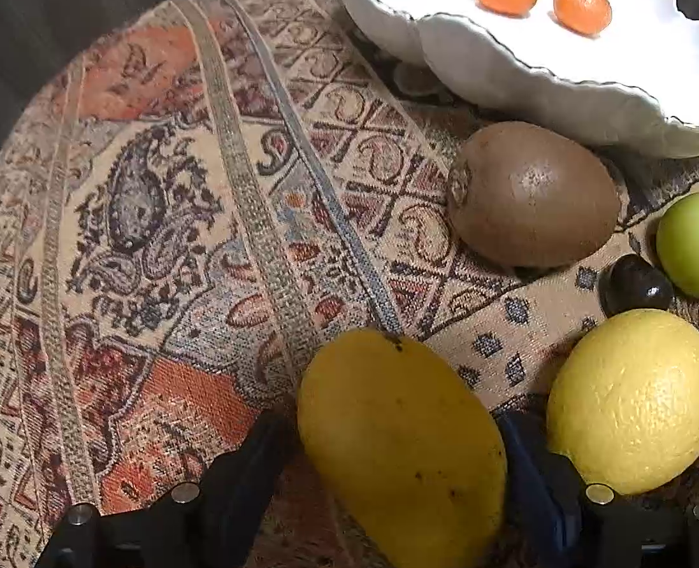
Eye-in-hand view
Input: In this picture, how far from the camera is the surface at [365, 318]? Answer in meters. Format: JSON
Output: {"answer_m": 0.136}
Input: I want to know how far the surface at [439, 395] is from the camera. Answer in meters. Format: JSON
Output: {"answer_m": 0.094}
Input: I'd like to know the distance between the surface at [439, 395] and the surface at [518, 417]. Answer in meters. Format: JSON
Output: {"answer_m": 0.028}
